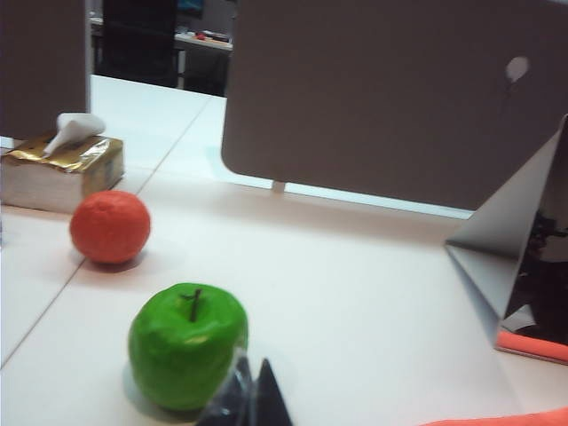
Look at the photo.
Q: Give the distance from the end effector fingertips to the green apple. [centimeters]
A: about 16.9 centimetres
